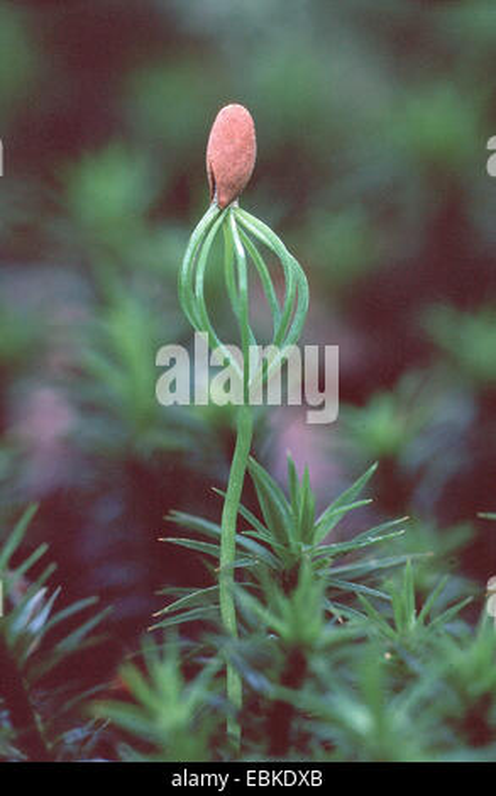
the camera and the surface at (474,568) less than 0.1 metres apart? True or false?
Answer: true
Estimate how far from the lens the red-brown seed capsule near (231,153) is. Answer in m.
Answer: 0.065 metres
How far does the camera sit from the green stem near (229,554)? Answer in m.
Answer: 0.065 metres
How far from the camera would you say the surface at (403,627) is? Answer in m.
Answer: 0.066 metres
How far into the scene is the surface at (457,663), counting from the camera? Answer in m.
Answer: 0.061 metres
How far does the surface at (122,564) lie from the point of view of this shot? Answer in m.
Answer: 0.084 metres
